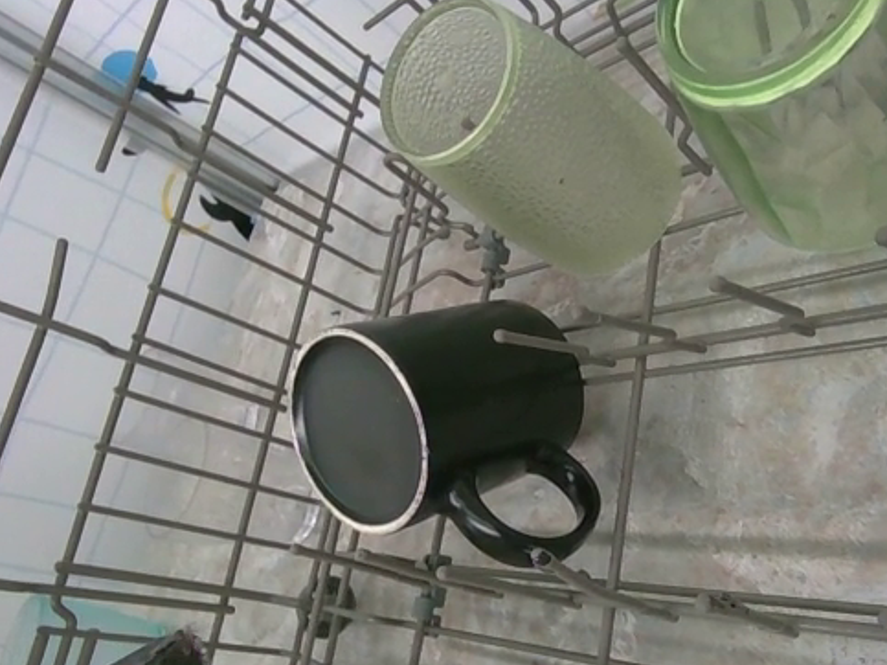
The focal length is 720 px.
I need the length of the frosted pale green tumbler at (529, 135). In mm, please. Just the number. 130
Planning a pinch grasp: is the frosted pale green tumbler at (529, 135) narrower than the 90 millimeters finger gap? Yes
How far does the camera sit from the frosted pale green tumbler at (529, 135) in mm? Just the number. 244
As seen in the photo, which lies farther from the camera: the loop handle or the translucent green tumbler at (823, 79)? loop handle
